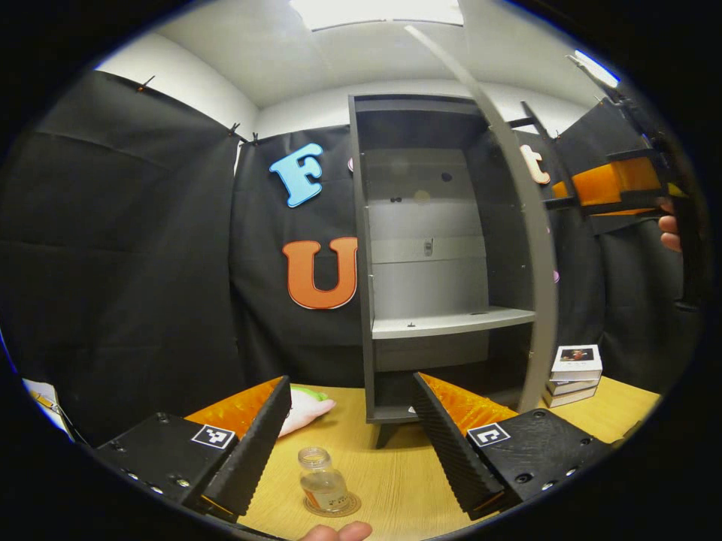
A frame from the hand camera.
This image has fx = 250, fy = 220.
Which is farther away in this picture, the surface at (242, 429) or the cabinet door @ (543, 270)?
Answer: the cabinet door @ (543, 270)
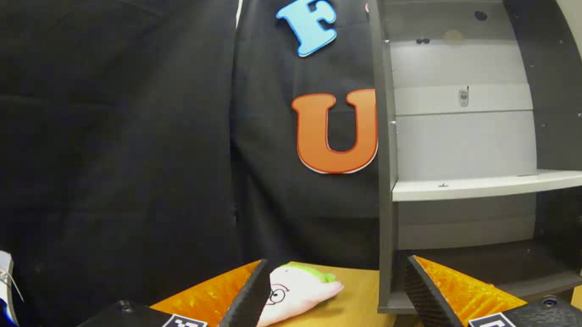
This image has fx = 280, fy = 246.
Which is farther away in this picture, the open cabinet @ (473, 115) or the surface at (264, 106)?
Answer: the surface at (264, 106)
